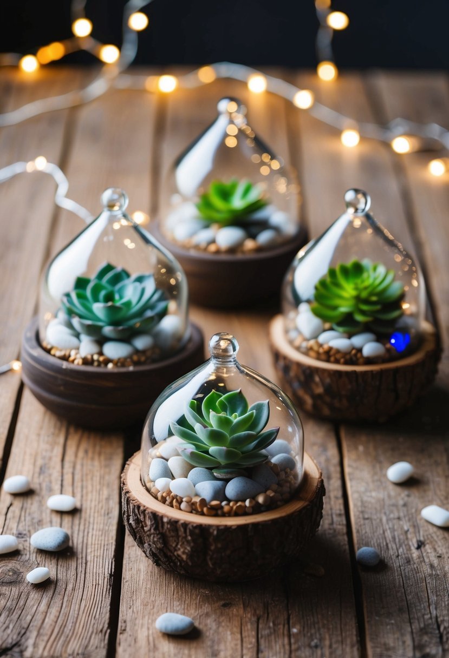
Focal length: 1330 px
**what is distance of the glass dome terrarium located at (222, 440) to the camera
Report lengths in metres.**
Roughly 0.796 m.

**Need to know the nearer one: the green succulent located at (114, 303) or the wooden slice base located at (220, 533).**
That would be the wooden slice base.

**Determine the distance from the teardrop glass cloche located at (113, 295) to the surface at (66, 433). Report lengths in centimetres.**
That's roughly 10.8 cm.

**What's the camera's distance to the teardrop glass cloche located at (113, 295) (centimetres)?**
Somewhere near 96.2 cm.

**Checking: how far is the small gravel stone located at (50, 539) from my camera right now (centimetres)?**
It's roughly 85.5 cm from the lens.

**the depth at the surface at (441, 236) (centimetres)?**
Estimated at 129.0 cm.

